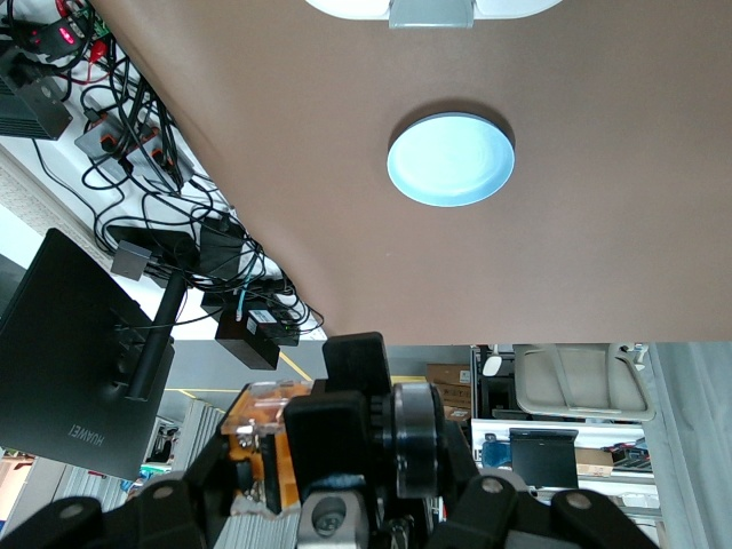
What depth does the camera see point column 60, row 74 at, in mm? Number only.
597

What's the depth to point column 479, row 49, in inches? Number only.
20.6

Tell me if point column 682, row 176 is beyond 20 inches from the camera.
yep

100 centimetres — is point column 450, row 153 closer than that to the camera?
yep

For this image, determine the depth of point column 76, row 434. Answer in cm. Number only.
78.2

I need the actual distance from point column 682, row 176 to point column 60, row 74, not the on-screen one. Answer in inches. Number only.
35.7

